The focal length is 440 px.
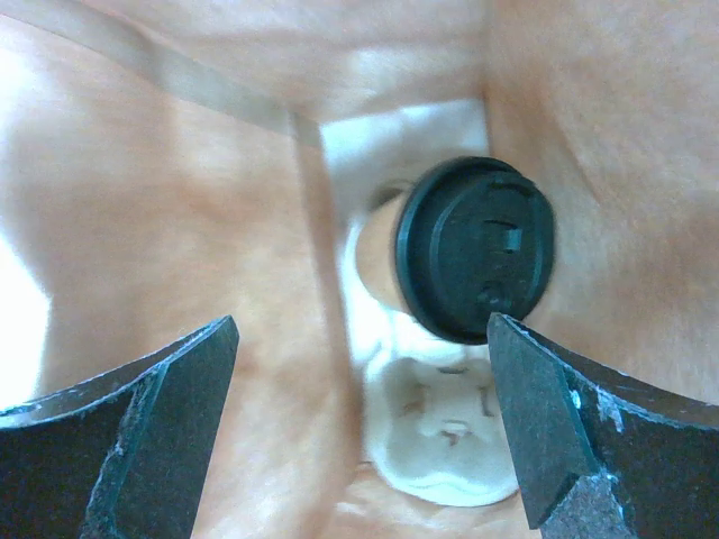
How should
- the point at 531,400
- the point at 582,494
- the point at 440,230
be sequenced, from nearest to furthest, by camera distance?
the point at 582,494 < the point at 531,400 < the point at 440,230

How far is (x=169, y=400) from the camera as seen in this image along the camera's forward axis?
0.322ft

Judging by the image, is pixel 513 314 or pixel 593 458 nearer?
pixel 593 458

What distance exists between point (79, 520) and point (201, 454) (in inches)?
1.87

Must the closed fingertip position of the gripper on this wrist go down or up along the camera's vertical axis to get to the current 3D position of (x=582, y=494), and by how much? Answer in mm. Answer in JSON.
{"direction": "down", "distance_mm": 25}

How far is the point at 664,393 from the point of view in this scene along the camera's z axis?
83mm

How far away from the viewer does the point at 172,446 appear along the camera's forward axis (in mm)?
100

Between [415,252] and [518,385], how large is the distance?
0.094m

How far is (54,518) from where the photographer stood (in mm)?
66

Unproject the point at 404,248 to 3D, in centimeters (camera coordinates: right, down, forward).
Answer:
(1.8, -1.0, 20.3)

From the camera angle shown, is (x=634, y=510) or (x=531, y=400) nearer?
(x=634, y=510)

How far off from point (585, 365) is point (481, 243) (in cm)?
11.2

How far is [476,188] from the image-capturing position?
19.9 cm

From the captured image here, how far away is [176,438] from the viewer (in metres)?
0.102

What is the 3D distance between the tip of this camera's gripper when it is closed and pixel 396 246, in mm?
65

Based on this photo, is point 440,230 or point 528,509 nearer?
point 528,509

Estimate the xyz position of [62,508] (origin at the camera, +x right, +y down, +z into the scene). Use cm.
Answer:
(-4.6, 3.6, 6.6)

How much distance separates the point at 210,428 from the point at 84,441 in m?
0.057

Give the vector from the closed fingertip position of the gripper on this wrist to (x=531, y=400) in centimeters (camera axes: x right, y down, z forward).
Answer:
(4.3, 1.4, -4.0)

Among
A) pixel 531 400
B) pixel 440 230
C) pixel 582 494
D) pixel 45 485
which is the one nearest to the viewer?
pixel 45 485

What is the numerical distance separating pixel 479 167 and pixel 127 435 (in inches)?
7.06

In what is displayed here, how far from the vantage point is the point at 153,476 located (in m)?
0.092

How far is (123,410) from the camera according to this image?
0.080 m

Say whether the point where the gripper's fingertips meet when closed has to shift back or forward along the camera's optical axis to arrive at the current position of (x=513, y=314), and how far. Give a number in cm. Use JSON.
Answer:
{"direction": "forward", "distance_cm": 6.3}

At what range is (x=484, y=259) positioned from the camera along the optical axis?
205mm

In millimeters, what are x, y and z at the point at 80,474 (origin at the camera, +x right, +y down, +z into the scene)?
(-45, 32, 68)
